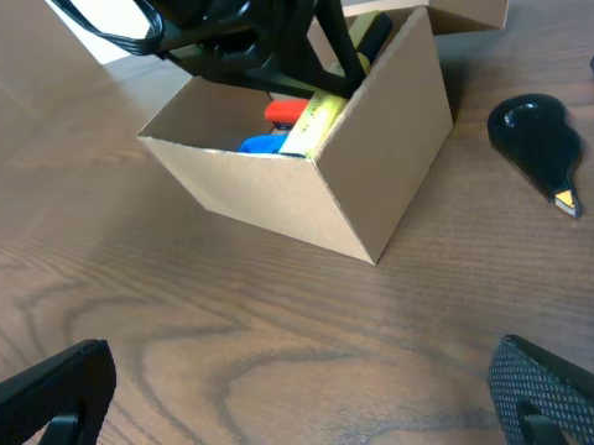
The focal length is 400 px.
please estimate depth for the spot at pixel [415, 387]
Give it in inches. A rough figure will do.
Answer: I'd say 8 in.
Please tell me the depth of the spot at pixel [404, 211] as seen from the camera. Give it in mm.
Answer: The spot at pixel [404, 211] sits about 276 mm away.
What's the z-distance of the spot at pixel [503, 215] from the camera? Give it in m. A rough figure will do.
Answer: 0.24 m or so.
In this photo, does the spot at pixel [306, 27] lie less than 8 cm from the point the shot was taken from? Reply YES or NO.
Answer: NO
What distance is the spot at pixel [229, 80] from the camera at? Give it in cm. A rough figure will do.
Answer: 22 cm.
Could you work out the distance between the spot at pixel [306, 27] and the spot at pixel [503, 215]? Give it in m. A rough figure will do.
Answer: 0.16 m
